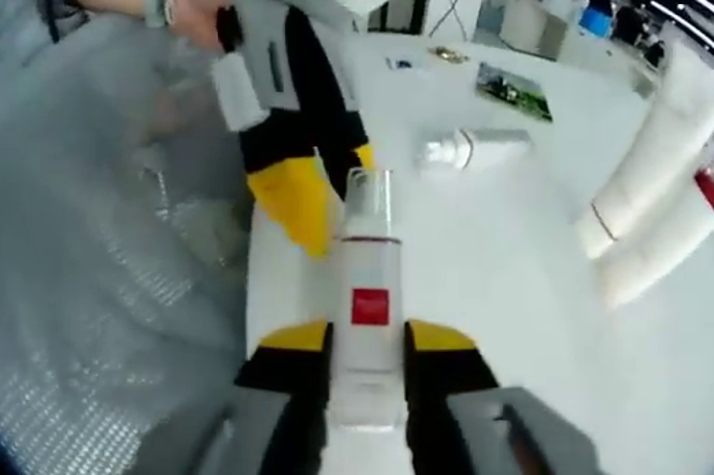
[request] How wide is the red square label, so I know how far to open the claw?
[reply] 1.5 centimeters
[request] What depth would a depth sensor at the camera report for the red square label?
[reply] 10.8 centimeters
